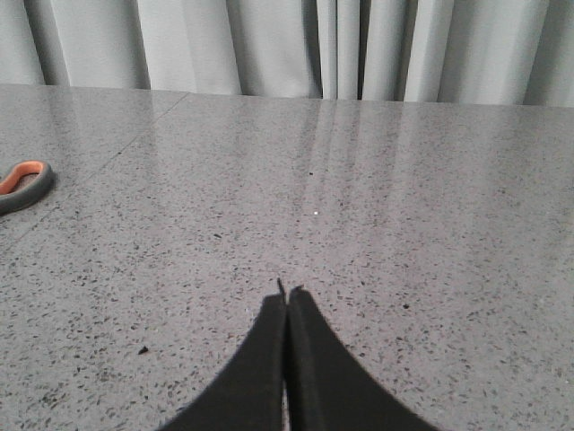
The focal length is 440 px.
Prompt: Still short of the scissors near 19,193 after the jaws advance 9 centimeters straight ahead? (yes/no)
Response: Yes

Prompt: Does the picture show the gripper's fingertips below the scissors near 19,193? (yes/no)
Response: Yes

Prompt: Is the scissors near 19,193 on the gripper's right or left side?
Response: left

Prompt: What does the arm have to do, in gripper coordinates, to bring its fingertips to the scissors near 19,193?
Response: 19.1 centimeters to the left, 3.2 centimeters down and 20.4 centimeters forward

